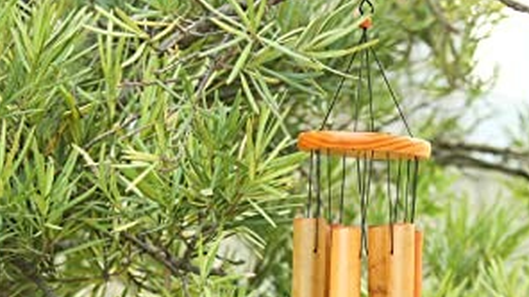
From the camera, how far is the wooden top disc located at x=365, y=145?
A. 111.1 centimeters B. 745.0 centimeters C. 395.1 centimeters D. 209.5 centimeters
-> D
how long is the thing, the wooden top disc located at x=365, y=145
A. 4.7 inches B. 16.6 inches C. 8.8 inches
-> A
